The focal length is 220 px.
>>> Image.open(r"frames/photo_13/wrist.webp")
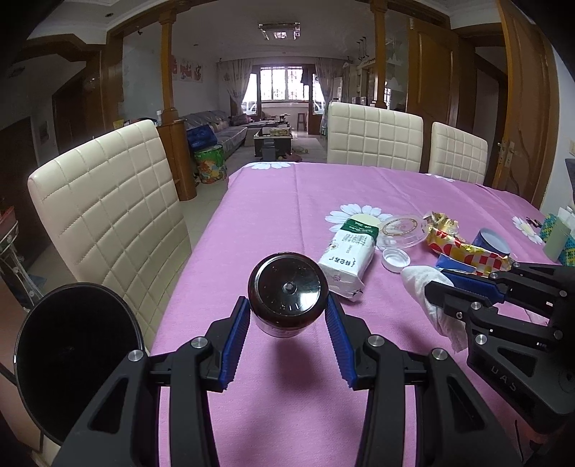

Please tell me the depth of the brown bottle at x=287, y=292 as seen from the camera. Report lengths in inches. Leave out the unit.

4.4

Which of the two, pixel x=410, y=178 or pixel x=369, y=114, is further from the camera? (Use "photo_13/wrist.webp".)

pixel x=369, y=114

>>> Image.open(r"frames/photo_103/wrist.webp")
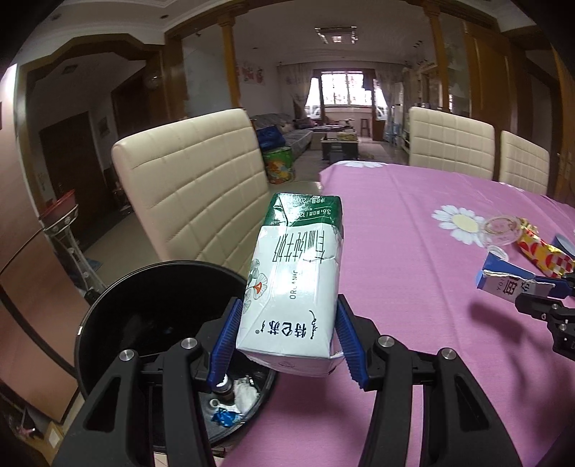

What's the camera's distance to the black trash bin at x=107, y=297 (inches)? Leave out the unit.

7.4

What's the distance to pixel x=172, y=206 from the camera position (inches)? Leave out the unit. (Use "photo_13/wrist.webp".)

21.7

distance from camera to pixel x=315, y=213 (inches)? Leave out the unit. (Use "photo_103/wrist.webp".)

5.1

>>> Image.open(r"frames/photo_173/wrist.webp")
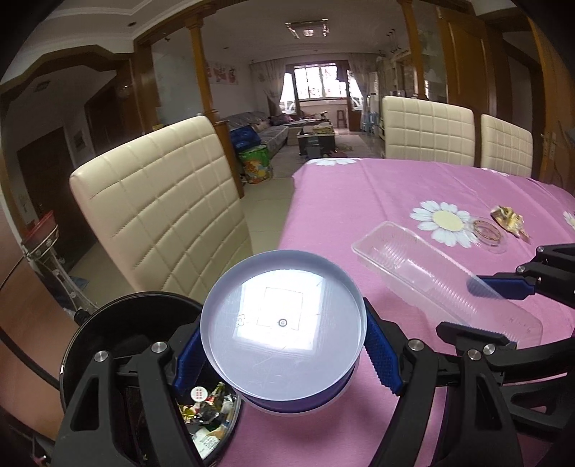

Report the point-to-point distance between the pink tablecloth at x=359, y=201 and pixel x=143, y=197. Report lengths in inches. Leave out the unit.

14.8

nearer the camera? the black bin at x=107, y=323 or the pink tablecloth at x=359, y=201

black bin

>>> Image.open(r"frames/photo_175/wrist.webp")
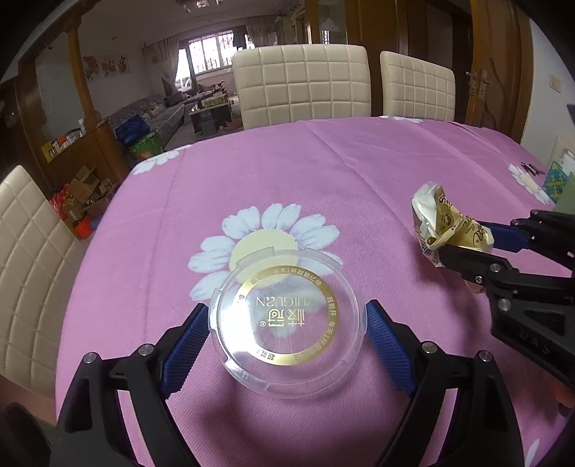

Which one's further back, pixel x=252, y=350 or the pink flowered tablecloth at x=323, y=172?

pink flowered tablecloth at x=323, y=172

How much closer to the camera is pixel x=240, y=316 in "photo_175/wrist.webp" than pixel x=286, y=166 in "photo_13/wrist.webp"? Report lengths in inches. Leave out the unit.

19.3

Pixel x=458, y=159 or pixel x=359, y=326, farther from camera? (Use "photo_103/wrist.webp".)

pixel x=458, y=159

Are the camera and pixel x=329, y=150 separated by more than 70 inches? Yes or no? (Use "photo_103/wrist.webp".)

Yes.

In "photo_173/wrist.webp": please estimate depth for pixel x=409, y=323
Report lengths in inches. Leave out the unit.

6.9

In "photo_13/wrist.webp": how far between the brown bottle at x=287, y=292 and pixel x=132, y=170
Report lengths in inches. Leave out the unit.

19.4

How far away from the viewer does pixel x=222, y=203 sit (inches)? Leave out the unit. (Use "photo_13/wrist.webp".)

16.9

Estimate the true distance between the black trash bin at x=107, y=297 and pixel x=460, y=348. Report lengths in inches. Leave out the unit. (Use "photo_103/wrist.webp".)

14.5

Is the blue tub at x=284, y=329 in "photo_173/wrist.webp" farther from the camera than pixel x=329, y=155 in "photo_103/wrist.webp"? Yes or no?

No.

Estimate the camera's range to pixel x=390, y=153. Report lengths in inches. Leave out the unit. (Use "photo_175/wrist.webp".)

11.8

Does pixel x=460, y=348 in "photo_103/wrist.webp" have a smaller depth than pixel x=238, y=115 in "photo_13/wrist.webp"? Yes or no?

Yes.

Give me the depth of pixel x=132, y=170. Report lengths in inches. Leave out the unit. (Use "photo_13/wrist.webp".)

15.5

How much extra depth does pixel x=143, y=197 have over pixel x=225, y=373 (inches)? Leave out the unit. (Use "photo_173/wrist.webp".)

9.4

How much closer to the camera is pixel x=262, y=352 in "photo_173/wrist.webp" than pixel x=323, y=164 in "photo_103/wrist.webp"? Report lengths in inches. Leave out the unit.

122.8

